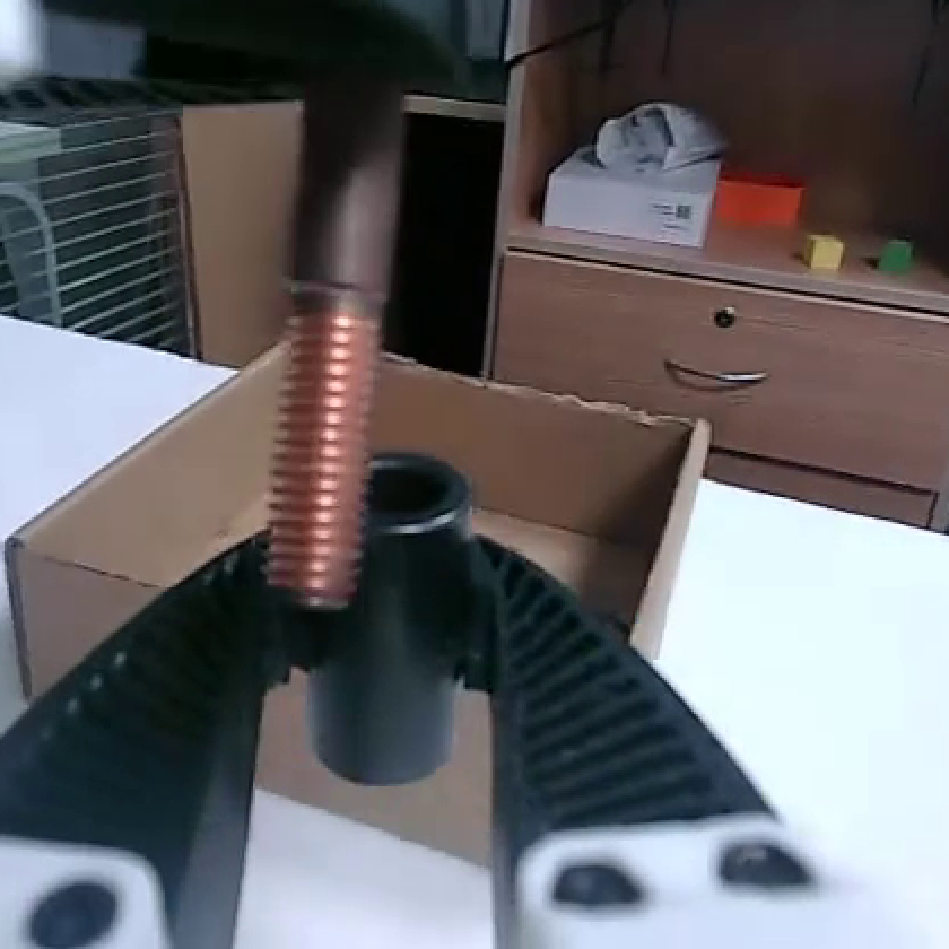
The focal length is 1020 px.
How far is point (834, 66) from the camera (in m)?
1.192
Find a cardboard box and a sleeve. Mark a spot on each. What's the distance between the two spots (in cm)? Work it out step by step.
Cardboard box: pixel (107, 545), depth ≈ 27.6 cm
Sleeve: pixel (396, 678), depth ≈ 12.2 cm
Gap across the image ≈ 8.2 cm
Depth gap = 27.6 − 12.2 = 15.4 cm
Distance = √(gap across the image² + depth gap²) = √(8.2² + 15.4²) = 17.4 cm
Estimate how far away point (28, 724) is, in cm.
9.2
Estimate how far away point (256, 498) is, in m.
0.363
